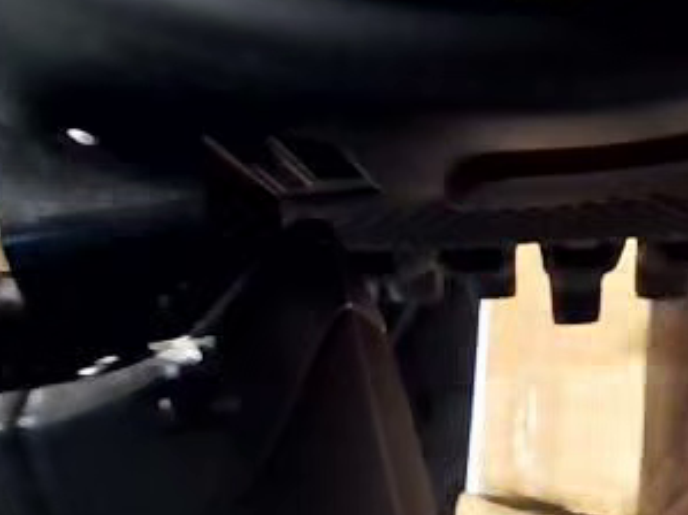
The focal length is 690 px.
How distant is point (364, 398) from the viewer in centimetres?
6.9

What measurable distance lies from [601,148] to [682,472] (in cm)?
25.0

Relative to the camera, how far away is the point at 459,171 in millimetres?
68

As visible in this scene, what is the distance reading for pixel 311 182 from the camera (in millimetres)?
73

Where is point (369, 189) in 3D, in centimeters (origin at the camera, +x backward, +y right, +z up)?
(-7.3, 0.3, 0.7)

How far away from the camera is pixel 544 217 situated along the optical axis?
7.8 centimetres

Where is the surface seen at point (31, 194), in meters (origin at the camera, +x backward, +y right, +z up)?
(-0.067, -0.027, 0.005)

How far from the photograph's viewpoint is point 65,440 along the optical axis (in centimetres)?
5.3

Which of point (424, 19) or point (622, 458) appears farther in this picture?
point (622, 458)

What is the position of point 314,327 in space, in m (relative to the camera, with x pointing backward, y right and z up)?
(-0.066, -0.003, -0.007)

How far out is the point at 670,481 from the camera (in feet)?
0.858

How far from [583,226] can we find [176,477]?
0.053 metres

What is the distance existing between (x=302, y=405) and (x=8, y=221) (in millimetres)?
30

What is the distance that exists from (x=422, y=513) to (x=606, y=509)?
0.234 metres

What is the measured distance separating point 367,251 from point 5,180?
0.127 feet

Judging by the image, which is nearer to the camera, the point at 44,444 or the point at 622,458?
the point at 44,444

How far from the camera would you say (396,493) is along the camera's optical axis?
70mm

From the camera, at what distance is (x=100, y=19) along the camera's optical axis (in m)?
0.058

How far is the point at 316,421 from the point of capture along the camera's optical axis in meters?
0.064

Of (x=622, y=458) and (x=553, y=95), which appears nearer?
(x=553, y=95)
